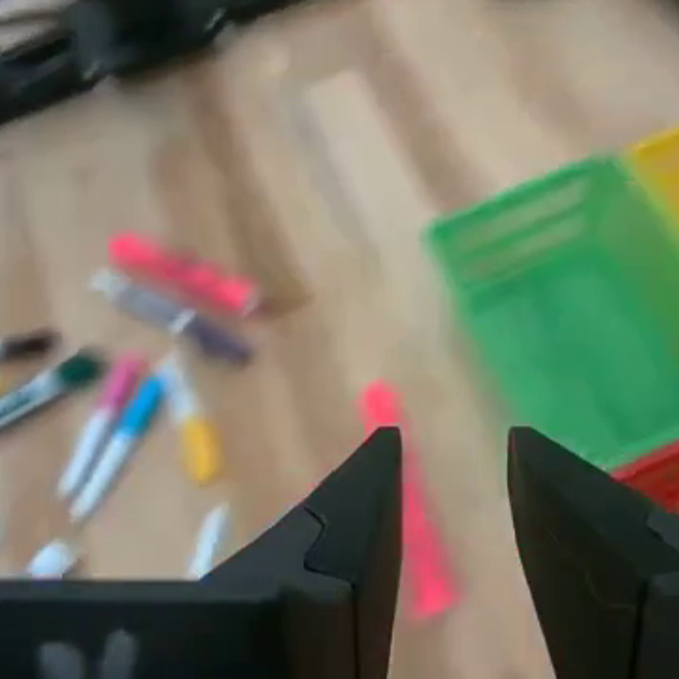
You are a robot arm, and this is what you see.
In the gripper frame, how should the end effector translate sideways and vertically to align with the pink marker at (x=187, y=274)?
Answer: left 0.147 m; down 0.042 m
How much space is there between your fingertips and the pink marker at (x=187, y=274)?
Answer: 0.328 m
